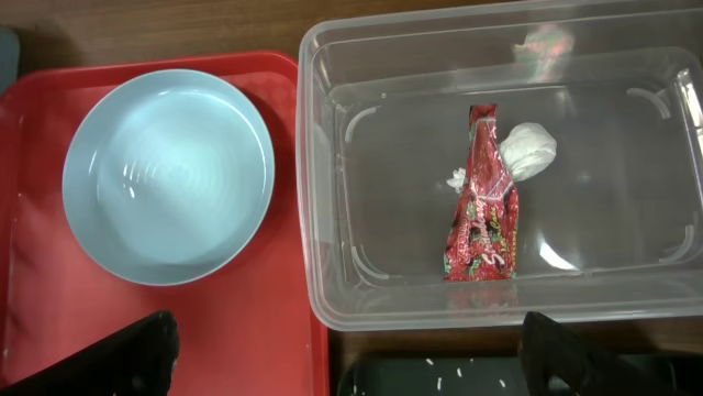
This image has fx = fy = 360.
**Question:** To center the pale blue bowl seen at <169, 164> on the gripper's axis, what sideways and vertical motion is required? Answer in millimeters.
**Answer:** Left: 161 mm, then down: 34 mm

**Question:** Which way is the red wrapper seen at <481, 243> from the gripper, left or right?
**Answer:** Right

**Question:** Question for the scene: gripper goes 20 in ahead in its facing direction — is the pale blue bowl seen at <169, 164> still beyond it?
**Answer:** No

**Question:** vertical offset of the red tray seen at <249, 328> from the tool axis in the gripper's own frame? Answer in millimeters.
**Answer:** Down: 150 mm

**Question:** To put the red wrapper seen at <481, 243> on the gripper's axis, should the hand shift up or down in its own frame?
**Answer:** Down

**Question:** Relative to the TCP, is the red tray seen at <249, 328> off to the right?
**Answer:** No

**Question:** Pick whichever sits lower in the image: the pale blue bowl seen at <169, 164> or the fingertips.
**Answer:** The fingertips

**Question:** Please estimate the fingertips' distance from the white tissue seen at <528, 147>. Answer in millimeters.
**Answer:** 232 mm

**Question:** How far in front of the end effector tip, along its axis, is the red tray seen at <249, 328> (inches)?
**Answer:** 6 in

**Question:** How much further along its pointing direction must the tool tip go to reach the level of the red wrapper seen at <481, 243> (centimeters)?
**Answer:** 16 cm

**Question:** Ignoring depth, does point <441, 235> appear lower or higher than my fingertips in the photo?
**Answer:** Higher

